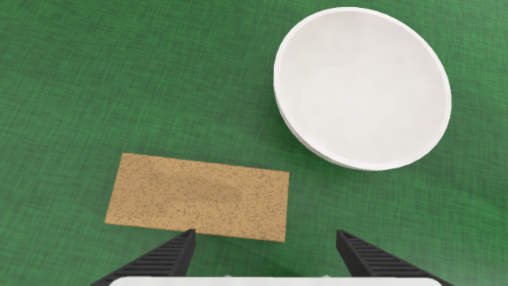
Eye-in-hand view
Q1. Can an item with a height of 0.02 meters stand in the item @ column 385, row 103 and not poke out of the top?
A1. yep

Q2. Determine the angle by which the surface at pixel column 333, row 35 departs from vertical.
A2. ~33°

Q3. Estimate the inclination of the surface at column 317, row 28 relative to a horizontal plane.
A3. ~72°

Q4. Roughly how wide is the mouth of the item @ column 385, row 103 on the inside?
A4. ~0.13 meters

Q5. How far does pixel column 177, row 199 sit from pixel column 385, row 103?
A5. ~0.20 meters

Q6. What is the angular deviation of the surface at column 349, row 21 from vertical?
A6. ~15°

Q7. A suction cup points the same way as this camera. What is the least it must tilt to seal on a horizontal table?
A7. ~18°

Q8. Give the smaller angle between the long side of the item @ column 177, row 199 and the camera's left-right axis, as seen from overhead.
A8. ~6°

